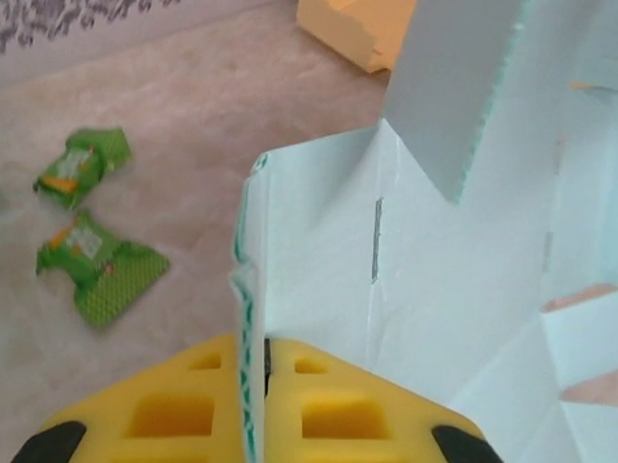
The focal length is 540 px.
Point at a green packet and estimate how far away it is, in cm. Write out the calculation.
Pixel: (95, 153)
Edges: (48, 193), (120, 129)
Size in the image = √((120 − 48)² + (193 − 129)²) = 96 px
Real size ≈ 7.7 cm
Distance = focal length × real size ÷ size in the image = 540 × 7.7 ÷ 96 = 43.3 cm
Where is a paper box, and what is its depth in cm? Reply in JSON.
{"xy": [408, 245], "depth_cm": 12.6}
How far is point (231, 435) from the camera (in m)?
0.062
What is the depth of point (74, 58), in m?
0.534
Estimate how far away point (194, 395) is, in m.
0.071
